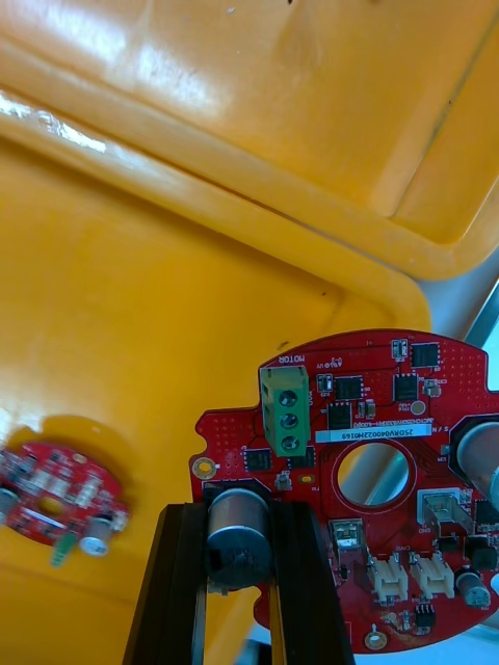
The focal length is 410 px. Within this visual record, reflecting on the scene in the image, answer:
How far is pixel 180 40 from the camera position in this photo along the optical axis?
0.637 ft

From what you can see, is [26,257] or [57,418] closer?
[26,257]

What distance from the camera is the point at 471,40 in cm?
19.7

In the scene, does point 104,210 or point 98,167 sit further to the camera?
point 104,210

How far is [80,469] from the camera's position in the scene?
24.3 centimetres

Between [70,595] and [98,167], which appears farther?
[70,595]

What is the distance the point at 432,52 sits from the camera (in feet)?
0.65

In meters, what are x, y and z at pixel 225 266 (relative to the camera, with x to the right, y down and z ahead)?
(-0.008, -0.031, 0.225)

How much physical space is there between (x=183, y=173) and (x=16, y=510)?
0.779 feet

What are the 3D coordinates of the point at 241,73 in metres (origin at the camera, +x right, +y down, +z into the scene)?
(0.001, -0.122, 0.199)

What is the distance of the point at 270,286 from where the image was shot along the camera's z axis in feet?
0.75

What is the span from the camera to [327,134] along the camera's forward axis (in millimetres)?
208

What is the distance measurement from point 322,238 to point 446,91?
119mm

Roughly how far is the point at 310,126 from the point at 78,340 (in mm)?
171

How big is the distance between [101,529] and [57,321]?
0.433 ft

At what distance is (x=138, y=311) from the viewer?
230mm

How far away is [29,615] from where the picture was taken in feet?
0.87

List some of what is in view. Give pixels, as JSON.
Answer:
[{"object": "round red circuit board", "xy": [312, 488]}]
